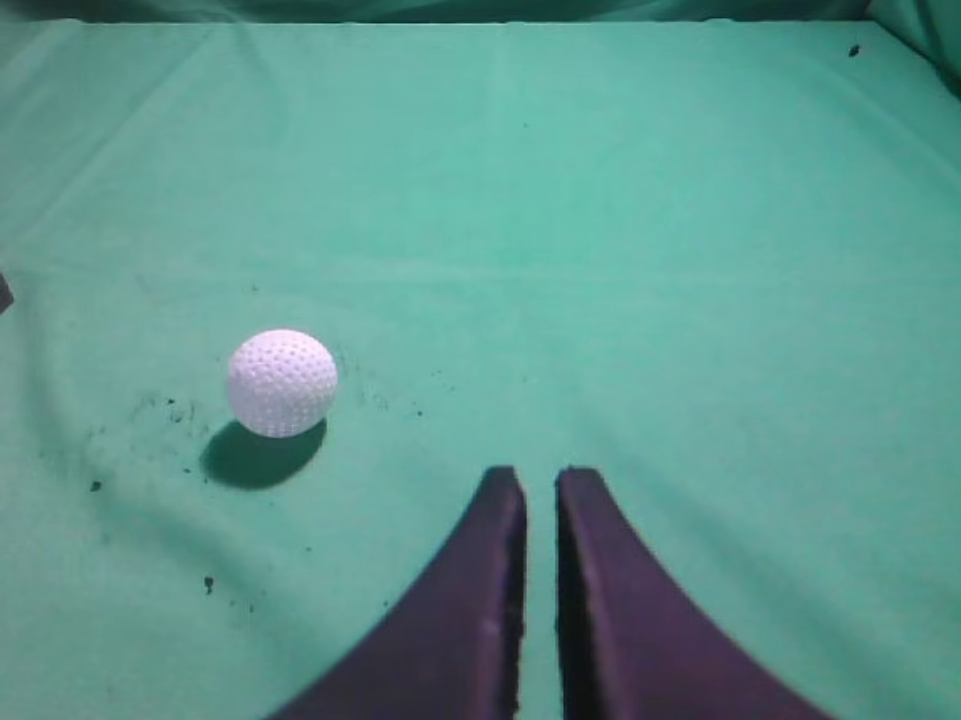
Question: How far laterally do the gripper fingers have to travel to be aligned with the ball at 282,380?
Answer: 8.7 centimeters to the left

Question: How far should I advance the hand so its fingertips are level with the ball at 282,380?
Answer: 15.7 centimeters

